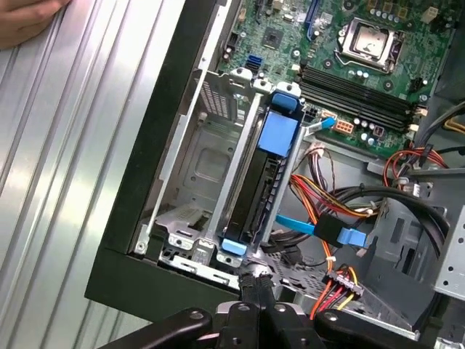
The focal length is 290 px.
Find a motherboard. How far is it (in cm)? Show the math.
Pixel: (364, 59)
Edges: (237, 17), (434, 84)
Apparent span = sqrt((434 - 237)^2 + (84 - 17)^2) = 208 px
True span ≈ 24.8 cm
Distance from the camera = focal length * true span / apparent span = 290 * 24.8 / 208 = 34.6 cm
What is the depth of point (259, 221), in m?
0.21
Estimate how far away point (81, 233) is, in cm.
36.2
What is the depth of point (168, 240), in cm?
19.8
